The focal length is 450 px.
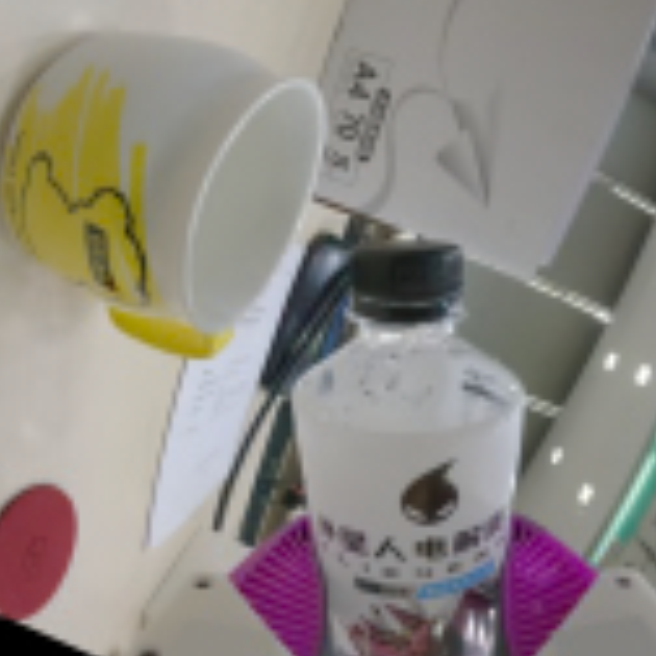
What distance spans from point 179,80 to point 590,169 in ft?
0.973

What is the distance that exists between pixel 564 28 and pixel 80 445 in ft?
1.330

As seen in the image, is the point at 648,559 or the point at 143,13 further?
the point at 648,559

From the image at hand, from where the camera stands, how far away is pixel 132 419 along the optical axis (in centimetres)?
27.3

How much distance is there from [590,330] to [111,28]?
544.1 cm

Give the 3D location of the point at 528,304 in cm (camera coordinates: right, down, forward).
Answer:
(222.4, -27.3, 474.1)

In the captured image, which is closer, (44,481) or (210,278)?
(210,278)

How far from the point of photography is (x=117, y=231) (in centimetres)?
10.0

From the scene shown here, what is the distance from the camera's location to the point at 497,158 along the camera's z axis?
304 millimetres

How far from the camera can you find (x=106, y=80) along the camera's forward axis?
9.7 cm

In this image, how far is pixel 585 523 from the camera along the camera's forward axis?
322.8 cm

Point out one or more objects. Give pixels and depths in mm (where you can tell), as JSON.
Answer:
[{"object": "clear plastic water bottle", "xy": [408, 486]}, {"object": "pale table", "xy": [39, 408], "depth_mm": 175}, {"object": "white box", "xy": [497, 44], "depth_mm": 262}, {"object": "dark cap", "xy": [408, 283]}, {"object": "small round pink disc", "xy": [33, 554]}, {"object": "white cup", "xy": [132, 190], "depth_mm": 95}]

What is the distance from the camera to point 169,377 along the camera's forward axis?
0.306 m

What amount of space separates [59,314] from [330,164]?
0.821 feet

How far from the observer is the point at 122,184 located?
0.095 m

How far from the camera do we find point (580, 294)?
14.873ft

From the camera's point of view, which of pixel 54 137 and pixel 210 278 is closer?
pixel 54 137

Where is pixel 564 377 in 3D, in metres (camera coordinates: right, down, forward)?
(2.764, 0.586, 4.823)
